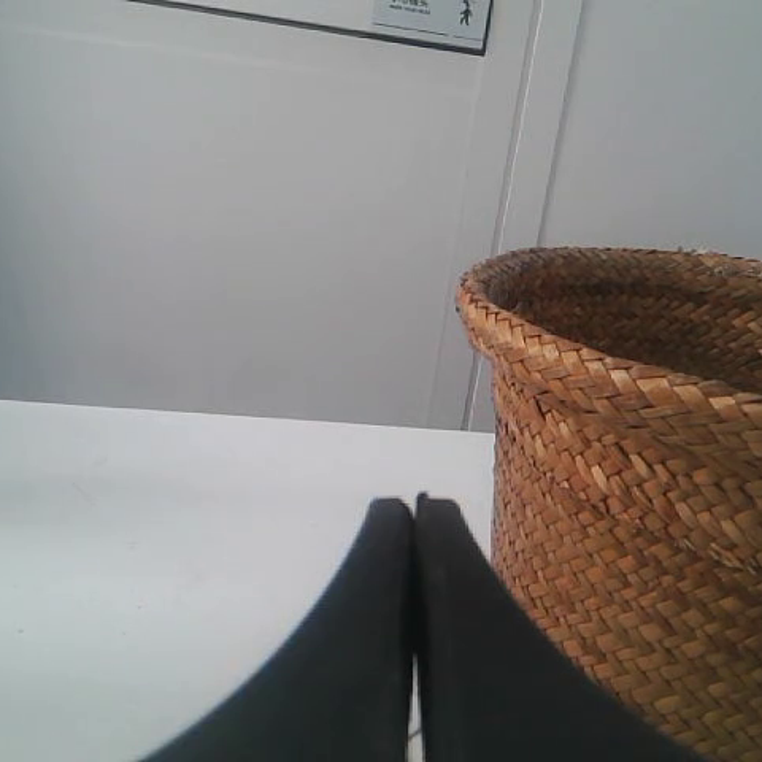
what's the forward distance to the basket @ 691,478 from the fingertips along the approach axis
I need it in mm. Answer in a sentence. Counting only the direction the gripper points, the basket @ 691,478 is ahead of the jaw tips by 109 mm.
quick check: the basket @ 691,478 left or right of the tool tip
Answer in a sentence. To reach the basket @ 691,478, the hand has to go right.
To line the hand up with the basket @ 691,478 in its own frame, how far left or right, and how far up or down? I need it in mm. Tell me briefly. It's 86 mm to the right and 50 mm down.
